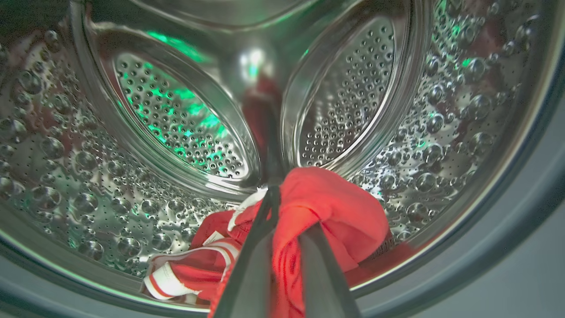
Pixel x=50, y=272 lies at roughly 114 millimetres from the camera.
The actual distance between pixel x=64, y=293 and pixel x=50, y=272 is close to 15 millimetres.
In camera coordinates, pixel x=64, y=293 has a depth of 115 millimetres.
